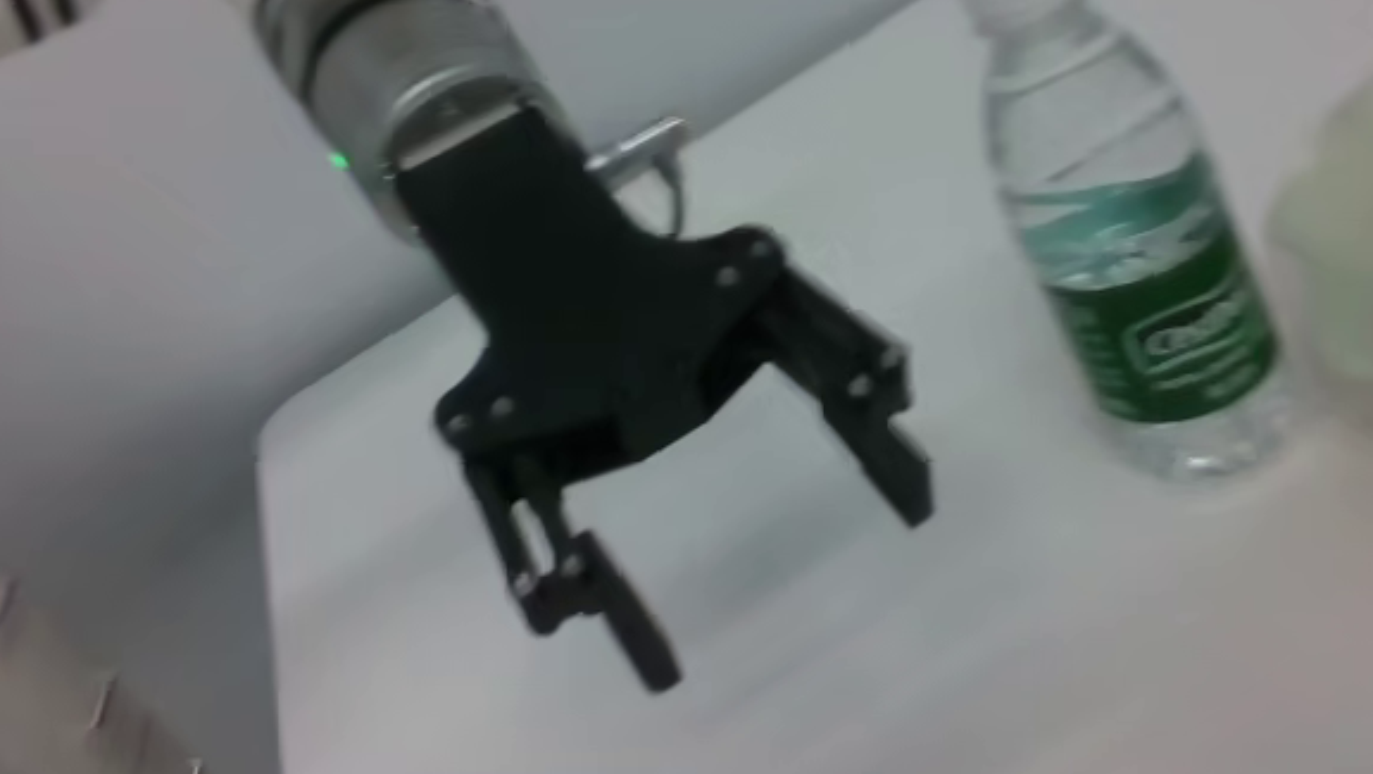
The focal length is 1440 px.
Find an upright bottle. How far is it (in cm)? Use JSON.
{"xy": [1121, 239], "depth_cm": 39.9}
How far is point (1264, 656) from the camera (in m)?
0.38
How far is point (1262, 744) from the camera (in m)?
0.36
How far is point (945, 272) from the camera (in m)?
0.61
